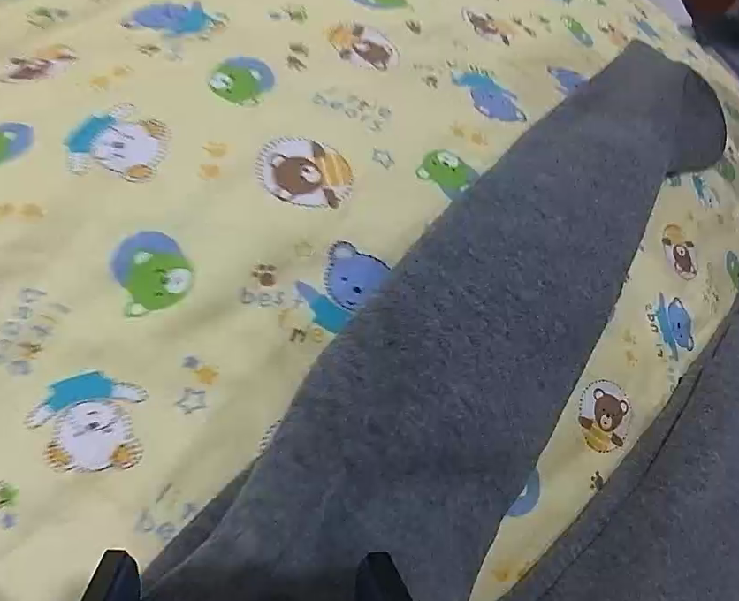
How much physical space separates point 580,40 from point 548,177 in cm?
20.4

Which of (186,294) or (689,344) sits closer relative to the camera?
(186,294)

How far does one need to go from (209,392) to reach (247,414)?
14 mm

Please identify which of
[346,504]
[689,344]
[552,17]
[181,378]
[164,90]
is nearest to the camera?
[346,504]

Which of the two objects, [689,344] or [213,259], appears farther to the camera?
[689,344]

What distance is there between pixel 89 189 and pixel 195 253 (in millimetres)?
46

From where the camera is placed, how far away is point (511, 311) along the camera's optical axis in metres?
0.171

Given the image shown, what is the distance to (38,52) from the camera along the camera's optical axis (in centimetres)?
18.9

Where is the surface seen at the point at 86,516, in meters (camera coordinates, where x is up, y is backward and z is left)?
(-0.064, -0.140, 0.085)

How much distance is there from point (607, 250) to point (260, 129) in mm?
142

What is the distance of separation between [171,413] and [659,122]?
306 millimetres

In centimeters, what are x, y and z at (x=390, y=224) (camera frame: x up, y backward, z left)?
(2.9, -20.8, -0.8)

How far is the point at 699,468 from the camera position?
214mm

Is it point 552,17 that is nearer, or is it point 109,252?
point 109,252

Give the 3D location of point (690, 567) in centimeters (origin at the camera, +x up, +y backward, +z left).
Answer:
(-10.4, -19.4, -15.2)

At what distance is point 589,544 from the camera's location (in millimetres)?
185

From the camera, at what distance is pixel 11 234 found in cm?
15.9

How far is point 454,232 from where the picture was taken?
0.181 metres

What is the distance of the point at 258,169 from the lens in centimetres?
19.9

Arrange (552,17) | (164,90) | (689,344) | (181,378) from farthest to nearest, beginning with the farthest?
(552,17)
(689,344)
(164,90)
(181,378)

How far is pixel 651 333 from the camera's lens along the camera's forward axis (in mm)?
242

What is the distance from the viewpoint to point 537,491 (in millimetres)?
189

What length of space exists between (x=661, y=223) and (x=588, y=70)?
0.369 ft
